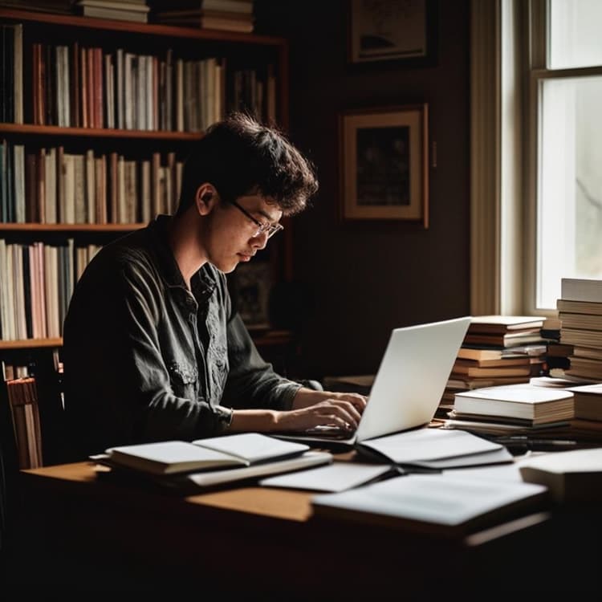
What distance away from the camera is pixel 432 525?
1.48m

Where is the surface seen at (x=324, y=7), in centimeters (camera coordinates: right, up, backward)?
(9, 108, -399)

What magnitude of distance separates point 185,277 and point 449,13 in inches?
63.1

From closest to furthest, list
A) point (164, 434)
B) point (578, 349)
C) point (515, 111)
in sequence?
1. point (164, 434)
2. point (578, 349)
3. point (515, 111)

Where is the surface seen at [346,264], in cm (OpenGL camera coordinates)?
(17, 14, -401)

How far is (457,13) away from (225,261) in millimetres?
1540

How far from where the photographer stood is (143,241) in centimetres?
250

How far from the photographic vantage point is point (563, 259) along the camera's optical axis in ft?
11.6

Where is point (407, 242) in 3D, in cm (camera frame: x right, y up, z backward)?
(37, 20, -380)

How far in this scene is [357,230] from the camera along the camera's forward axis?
3.95 m

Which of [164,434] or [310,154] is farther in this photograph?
[310,154]

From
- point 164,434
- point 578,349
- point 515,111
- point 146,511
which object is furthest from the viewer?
point 515,111

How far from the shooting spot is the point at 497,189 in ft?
11.6

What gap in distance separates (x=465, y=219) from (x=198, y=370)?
1.41 meters

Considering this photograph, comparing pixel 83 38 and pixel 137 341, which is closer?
pixel 137 341

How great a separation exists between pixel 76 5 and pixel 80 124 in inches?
15.8

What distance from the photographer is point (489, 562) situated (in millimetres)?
1490

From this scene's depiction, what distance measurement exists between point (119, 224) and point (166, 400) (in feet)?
5.43

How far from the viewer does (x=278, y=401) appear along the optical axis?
2650 millimetres

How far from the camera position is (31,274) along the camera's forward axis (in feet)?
11.8

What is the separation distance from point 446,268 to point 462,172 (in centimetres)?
33

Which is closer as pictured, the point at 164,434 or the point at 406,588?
the point at 406,588

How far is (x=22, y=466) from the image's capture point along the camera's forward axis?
101 inches
